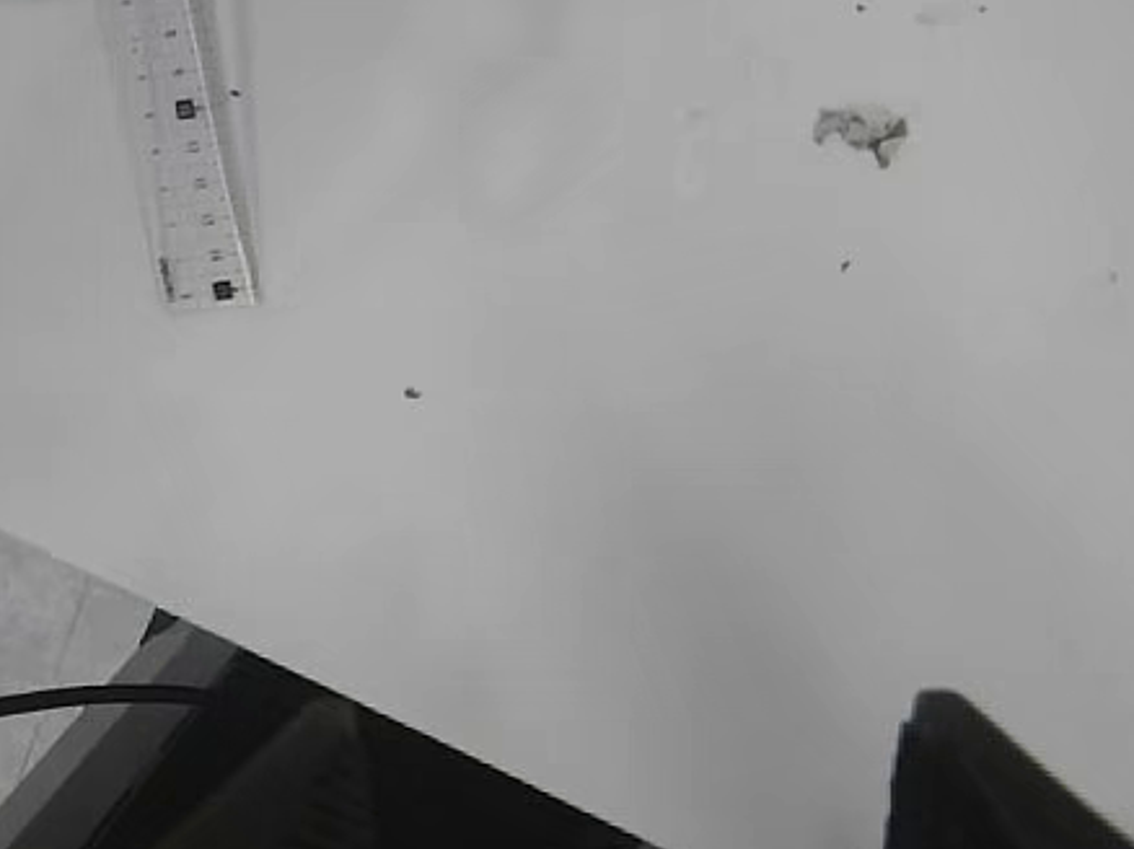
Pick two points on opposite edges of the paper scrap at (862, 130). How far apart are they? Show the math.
True size: about 2.3 cm
Edges: (818, 113), (900, 146)
Size in pixels = sqrt((900 - 818)^2 + (146 - 113)^2) = 88 px
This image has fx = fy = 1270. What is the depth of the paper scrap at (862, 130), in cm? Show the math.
Depth = focal length * true size / size in pixels = 1270 * 2.3 / 88 = 33.2 cm
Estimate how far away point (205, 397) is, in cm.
36.5
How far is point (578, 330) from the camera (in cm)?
34.9
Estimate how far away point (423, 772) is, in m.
0.754
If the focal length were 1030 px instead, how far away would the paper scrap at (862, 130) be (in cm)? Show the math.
Depth = focal length * true size / size in pixels = 1030 * 2.3 / 88 = 26.9 cm
